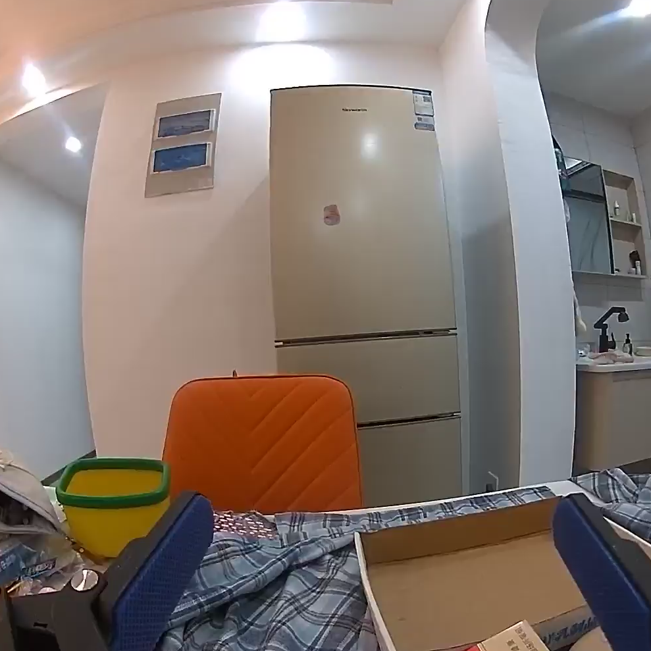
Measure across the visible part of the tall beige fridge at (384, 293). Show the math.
Physical size ≈ 51.1 cm
Opposite edges: (274, 300), (453, 290)
Size in the image = sqrt((453 - 274)^2 + (300 - 290)^2) = 179 px
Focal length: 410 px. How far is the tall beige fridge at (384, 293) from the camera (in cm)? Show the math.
Depth = focal length * physical size / size in the image = 410 * 51.1 / 179 = 117.0 cm
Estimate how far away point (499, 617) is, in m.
0.279
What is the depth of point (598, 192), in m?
1.734
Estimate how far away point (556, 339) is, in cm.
130.9
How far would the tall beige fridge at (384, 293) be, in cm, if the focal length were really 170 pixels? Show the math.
Depth = focal length * physical size / size in the image = 170 * 51.1 / 179 = 48.5 cm
